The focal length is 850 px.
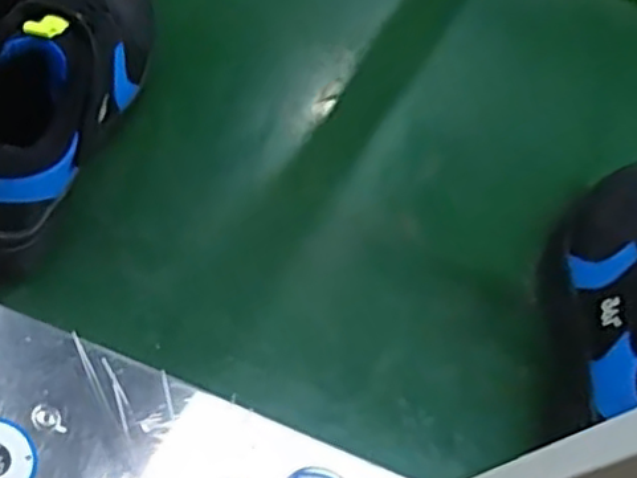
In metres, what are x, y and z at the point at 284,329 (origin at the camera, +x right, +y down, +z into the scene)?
(-0.026, 0.063, 0.609)

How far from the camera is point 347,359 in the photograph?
0.620 m

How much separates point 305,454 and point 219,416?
0.188 ft

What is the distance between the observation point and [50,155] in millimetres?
499

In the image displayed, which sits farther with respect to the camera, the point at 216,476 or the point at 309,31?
the point at 309,31

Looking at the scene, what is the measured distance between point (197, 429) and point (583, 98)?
48.3cm

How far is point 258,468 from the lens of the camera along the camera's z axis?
0.512 metres

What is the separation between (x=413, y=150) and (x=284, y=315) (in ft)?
0.653

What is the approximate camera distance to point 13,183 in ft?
1.567

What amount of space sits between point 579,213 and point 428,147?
11.9 cm

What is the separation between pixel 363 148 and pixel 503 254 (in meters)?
0.133

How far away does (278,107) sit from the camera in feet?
2.328

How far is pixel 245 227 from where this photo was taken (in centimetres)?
63.7

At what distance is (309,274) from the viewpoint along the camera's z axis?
645 mm

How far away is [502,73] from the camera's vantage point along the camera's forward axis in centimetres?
81.7

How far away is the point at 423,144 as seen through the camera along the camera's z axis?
74.9 centimetres

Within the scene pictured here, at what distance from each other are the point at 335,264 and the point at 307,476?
7.28 inches

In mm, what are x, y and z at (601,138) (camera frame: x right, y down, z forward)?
(215, -77, 817)

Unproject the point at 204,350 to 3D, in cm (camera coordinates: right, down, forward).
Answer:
(-7.5, 7.4, 56.7)
